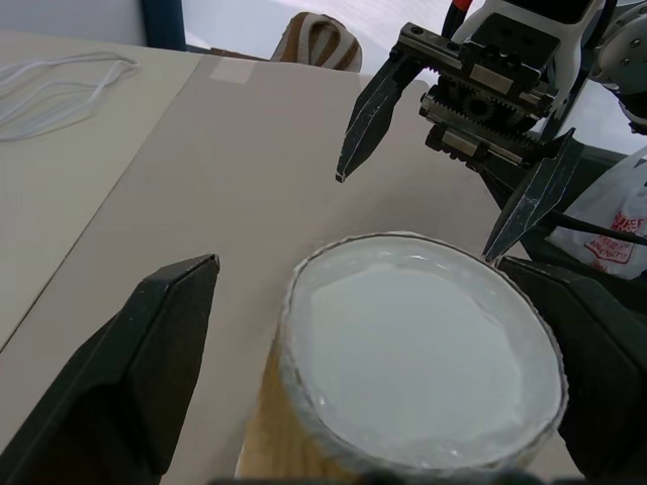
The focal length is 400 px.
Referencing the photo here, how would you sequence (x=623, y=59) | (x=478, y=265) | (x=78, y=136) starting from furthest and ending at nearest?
(x=78, y=136) → (x=623, y=59) → (x=478, y=265)

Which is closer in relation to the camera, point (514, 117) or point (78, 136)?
point (514, 117)

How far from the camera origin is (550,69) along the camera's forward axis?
17.5 centimetres

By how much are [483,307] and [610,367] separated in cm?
2.2

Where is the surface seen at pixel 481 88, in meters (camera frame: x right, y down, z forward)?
(0.070, -0.068, 0.176)

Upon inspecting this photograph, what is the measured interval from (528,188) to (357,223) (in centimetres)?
20.6

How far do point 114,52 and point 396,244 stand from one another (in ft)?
2.227

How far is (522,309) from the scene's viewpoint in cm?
7.6

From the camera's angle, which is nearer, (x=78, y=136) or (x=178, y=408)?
(x=178, y=408)

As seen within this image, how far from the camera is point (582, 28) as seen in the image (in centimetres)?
16.8

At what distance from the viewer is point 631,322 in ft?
0.214

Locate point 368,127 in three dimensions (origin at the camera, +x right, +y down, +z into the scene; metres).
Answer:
(0.019, -0.048, 0.169)

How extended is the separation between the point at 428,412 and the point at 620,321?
0.036 meters

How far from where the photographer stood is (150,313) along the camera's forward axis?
0.066m

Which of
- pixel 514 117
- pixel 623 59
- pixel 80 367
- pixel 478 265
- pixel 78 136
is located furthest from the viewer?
pixel 78 136

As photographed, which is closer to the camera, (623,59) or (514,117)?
(514,117)

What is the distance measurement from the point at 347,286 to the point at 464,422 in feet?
0.103

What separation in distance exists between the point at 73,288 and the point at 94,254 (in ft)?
0.112

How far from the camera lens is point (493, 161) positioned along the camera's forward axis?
19.1 cm

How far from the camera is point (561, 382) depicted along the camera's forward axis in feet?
0.212

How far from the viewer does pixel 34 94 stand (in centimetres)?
46.4

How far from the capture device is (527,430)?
6.0 cm

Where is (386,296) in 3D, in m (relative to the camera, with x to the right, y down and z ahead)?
(0.012, 0.011, 0.079)
